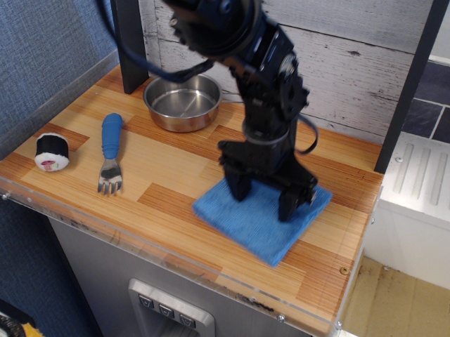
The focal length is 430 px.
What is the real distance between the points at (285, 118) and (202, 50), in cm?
11.6
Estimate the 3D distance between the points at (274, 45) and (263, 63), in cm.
1.4
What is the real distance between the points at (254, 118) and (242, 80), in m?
0.03
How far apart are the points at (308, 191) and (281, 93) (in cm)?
11.2
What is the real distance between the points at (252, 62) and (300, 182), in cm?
14.1
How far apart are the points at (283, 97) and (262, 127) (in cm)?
4.2
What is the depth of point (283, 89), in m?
0.31
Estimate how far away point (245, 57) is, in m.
0.26
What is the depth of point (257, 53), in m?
0.28
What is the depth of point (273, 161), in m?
0.38
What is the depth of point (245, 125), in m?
0.36
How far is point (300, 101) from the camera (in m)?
0.35
